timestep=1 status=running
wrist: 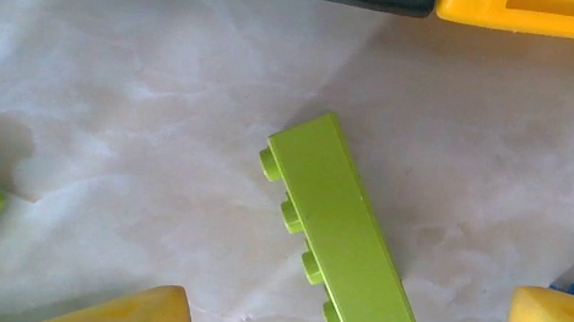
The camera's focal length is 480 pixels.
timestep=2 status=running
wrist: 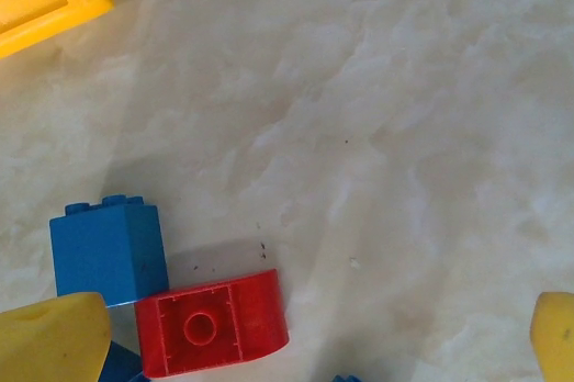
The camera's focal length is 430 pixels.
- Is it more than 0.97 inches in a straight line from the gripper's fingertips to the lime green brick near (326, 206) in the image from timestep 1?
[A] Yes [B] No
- [A] Yes
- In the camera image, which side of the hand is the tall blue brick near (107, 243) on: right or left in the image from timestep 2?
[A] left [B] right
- [A] left
